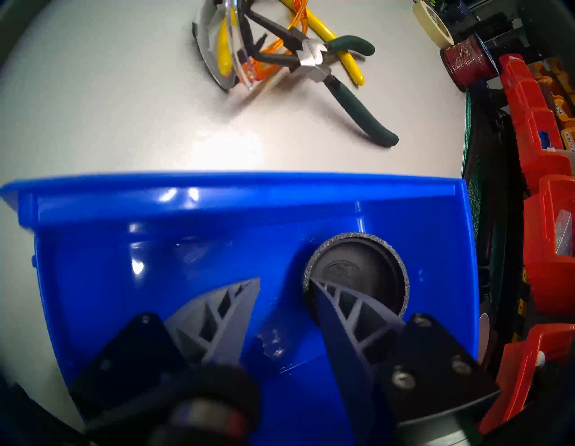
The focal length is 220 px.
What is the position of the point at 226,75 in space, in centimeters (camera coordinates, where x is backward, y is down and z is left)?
(-11.8, -8.4, 3.3)

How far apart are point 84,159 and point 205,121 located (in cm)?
6.6

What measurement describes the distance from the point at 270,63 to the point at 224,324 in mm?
130

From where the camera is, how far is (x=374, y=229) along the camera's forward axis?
16.5 cm

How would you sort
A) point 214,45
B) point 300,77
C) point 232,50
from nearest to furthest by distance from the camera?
point 232,50, point 214,45, point 300,77

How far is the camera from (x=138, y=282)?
0.098 meters

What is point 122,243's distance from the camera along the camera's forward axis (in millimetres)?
96

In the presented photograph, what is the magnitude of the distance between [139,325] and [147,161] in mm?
78

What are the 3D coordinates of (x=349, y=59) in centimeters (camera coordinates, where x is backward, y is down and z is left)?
(-17.7, -14.4, -5.8)

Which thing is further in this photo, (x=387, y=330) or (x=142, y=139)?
(x=142, y=139)

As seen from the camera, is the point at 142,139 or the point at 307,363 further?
the point at 307,363

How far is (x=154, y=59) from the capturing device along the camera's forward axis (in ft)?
0.360

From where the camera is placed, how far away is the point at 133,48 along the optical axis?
104mm

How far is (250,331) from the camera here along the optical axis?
0.120 meters

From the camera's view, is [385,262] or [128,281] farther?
[385,262]

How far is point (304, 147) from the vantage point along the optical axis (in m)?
0.151

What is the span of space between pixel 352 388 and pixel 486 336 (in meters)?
0.314

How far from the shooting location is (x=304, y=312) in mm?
136

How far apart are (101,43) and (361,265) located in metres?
0.213

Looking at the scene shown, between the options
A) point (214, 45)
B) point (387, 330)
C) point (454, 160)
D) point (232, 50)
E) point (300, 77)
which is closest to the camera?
point (387, 330)

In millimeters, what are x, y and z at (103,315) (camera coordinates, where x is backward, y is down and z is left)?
(-88, 45, 85)

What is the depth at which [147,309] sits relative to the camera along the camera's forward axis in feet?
0.324

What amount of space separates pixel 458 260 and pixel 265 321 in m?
0.122
